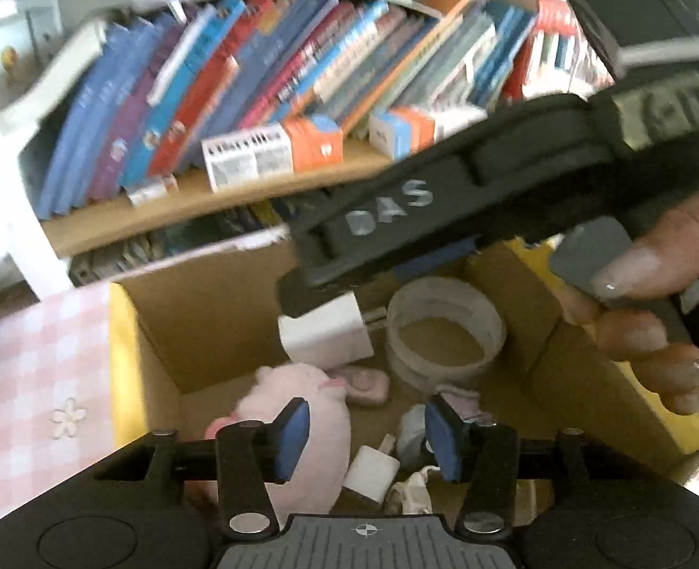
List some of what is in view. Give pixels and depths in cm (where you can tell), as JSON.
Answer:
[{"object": "small white charger", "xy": [370, 476], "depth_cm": 20.1}, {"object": "pink plush", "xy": [314, 412]}, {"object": "tape roll", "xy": [445, 331], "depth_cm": 29.6}]

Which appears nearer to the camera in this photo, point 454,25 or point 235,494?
point 235,494

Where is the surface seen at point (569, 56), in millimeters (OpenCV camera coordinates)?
(356, -386, 508)

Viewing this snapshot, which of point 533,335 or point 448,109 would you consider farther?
point 448,109

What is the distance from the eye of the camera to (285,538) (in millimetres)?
54

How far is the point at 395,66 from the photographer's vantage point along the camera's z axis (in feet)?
1.35

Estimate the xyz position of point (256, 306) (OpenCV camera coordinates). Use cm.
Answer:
(-5.6, 1.3, 23.8)

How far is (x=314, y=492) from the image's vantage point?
0.17 m

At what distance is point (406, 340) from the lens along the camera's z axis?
0.964 feet

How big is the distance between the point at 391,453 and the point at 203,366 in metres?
0.14

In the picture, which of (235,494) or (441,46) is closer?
(235,494)

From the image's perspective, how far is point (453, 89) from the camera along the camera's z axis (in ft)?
1.51

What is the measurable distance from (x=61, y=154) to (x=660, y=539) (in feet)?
1.66

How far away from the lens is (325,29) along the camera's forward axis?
1.188 feet

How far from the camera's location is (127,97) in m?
0.33

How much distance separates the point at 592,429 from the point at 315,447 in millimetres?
162

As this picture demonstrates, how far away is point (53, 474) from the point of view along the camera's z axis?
0.698ft

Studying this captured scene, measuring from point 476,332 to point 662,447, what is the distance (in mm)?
162
